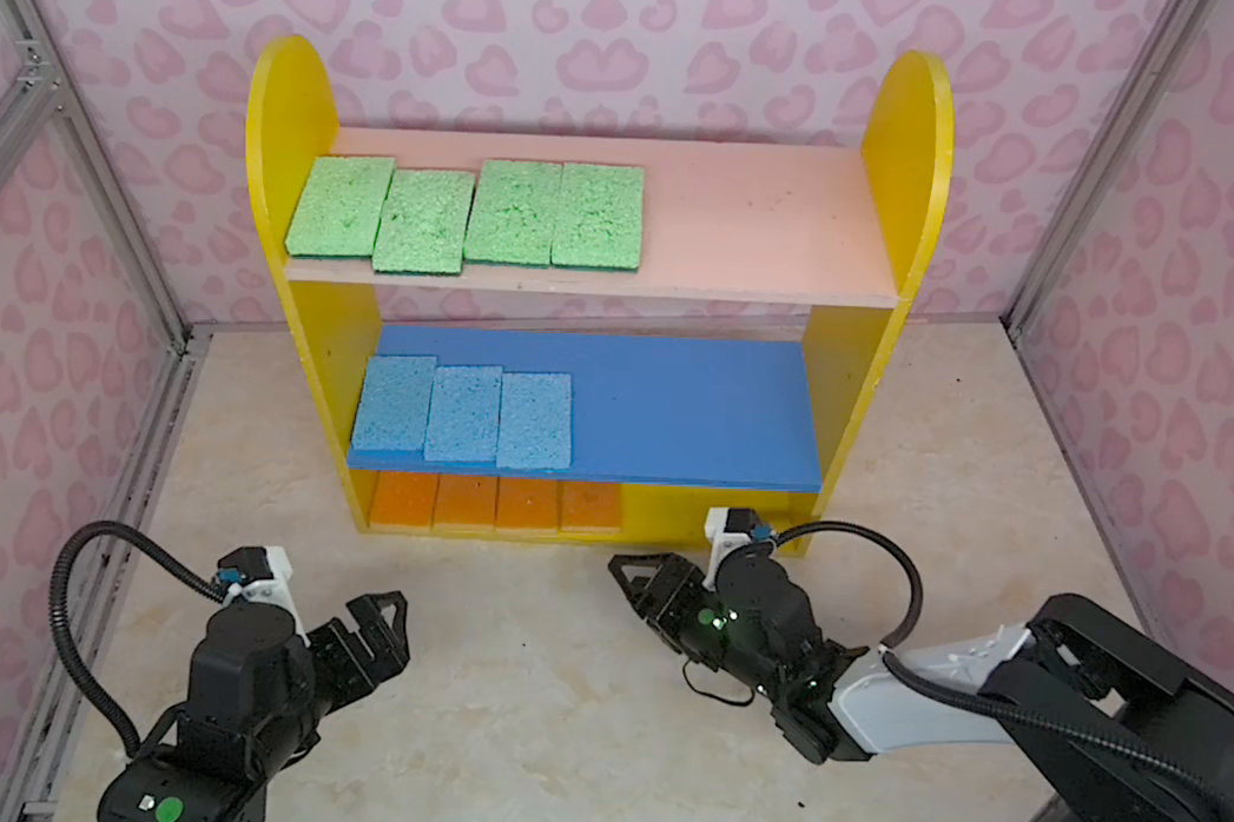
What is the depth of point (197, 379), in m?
1.199
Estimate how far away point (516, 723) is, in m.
0.882
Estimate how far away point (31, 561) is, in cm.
95.4
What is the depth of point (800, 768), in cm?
85.4
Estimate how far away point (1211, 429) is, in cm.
93.1
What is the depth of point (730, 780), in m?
0.847
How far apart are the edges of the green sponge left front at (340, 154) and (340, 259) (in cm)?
11.6
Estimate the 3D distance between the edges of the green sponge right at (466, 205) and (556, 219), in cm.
7.5
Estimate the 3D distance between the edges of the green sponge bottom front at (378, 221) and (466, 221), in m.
0.071
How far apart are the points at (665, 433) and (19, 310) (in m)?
0.696
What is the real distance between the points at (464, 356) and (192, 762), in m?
0.522
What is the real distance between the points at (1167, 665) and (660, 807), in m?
0.478
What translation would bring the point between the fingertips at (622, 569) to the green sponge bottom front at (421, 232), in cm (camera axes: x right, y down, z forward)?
-17.7, -30.6, -18.5
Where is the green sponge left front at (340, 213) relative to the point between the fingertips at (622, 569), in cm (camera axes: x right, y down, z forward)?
-24.4, -32.3, -17.5
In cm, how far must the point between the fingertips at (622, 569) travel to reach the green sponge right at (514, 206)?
38.5
